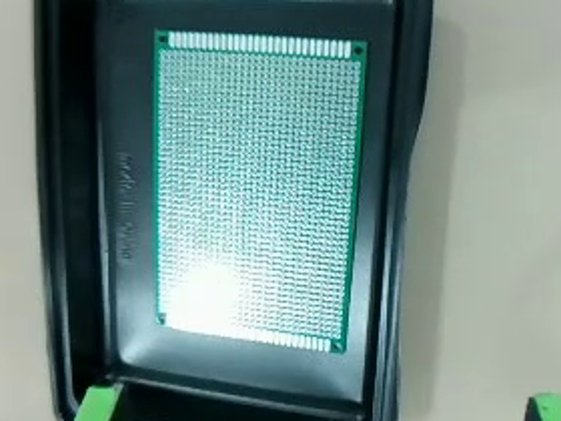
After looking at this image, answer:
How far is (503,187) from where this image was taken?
0.246m

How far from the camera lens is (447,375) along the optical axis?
10.62 inches

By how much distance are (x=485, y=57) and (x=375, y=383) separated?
0.121 m

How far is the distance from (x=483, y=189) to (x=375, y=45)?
6.4cm

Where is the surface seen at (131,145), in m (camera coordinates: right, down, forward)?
(-0.059, -0.025, 0.277)

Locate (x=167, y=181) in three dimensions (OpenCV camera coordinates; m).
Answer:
(-0.044, -0.011, 0.277)

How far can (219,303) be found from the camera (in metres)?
0.286

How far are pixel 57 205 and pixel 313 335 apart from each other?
0.364ft

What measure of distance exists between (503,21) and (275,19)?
0.080 meters

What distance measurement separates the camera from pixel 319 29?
247 millimetres

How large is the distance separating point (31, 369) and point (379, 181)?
19.0 centimetres

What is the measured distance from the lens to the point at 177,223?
281 mm

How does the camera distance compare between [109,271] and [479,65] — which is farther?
[109,271]

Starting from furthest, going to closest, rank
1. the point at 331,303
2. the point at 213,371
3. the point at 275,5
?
the point at 213,371, the point at 331,303, the point at 275,5

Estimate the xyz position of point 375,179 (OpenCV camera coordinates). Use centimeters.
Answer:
(3.4, -1.1, 25.5)

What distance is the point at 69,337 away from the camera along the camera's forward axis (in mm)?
277

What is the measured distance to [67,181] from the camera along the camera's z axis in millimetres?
262

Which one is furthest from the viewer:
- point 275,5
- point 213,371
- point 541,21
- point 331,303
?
point 213,371

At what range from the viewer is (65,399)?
0.928ft

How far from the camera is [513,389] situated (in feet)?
0.868

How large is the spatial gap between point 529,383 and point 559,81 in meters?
0.117

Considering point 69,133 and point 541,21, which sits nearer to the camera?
point 541,21

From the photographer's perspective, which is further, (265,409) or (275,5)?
(265,409)
